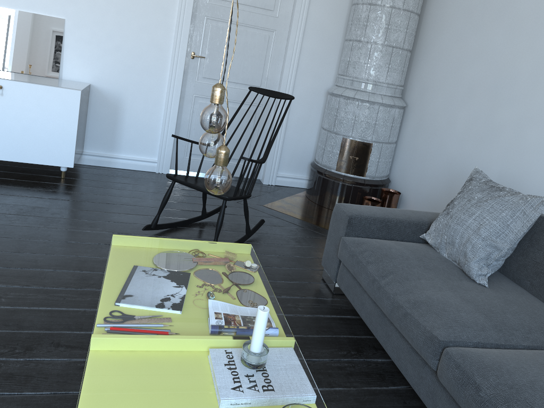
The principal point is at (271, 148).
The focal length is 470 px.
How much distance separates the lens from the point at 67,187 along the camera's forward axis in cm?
357

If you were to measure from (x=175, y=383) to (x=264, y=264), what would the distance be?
811 centimetres

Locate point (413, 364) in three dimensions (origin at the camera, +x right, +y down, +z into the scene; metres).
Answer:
(0.55, 0.85, 1.84)

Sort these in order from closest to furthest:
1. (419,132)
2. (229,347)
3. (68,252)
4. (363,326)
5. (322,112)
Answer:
(363,326) < (68,252) < (419,132) < (322,112) < (229,347)

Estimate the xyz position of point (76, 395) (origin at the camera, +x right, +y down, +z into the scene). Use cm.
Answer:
(-67, 85, 160)

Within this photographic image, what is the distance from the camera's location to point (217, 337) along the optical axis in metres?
5.28

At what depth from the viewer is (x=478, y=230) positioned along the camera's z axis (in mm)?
2259

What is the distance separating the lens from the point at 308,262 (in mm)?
3017

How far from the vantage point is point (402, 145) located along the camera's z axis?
427cm

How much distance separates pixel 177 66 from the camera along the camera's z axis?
421 cm

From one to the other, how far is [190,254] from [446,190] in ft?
24.6

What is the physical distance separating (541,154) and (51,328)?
9.00 ft

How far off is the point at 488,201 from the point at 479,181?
202mm

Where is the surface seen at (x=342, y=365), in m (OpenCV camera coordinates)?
(0.31, 0.94, 2.03)

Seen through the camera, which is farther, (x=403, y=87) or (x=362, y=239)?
(x=403, y=87)

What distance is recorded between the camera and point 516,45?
308 centimetres

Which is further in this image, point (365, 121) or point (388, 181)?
point (388, 181)

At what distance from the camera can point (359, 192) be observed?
4148 mm

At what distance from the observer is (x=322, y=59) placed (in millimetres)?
4538

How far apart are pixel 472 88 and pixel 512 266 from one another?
1.56 m

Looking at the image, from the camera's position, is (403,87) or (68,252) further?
(403,87)

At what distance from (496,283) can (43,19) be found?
380 centimetres

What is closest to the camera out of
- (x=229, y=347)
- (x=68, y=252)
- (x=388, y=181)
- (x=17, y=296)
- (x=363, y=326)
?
(x=17, y=296)
